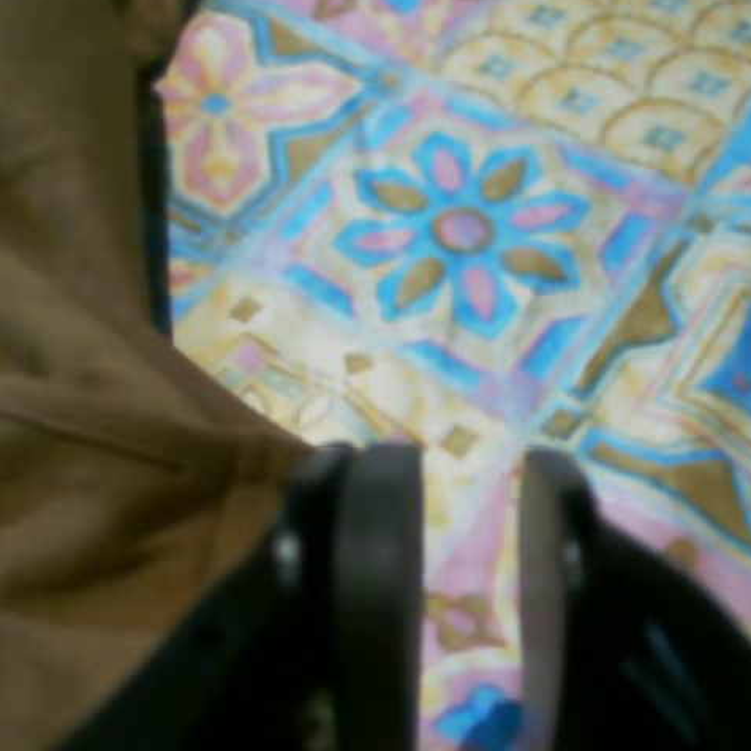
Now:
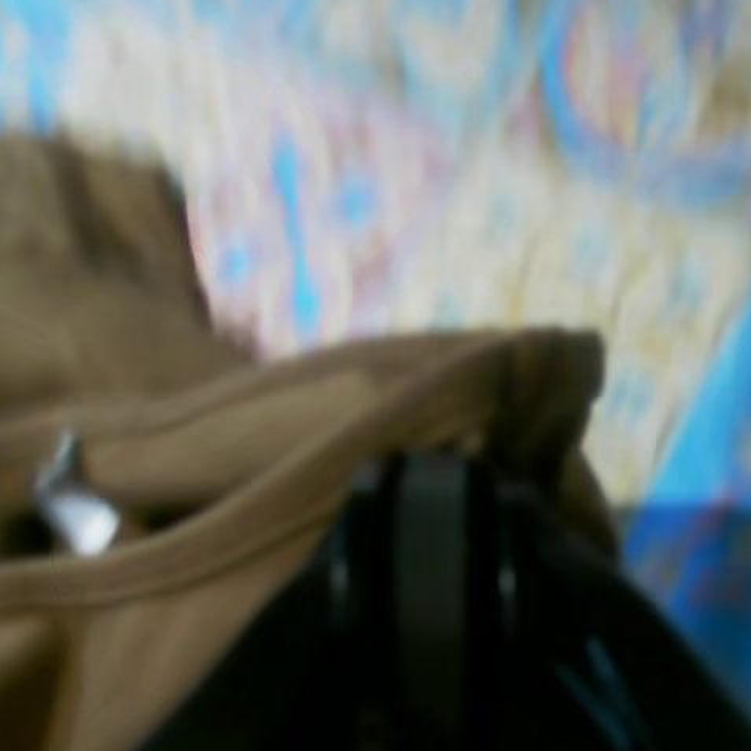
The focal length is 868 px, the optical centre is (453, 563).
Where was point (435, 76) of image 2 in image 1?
out of view
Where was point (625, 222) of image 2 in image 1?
out of view
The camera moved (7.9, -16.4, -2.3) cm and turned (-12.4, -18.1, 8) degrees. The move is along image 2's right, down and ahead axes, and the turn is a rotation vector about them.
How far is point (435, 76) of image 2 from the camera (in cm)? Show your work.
In image 1: out of view, so can't triangulate
Depth by eye ≈ 25.0 cm
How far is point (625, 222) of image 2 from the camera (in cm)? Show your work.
In image 1: out of view, so can't triangulate
Depth by eye ≈ 21.7 cm
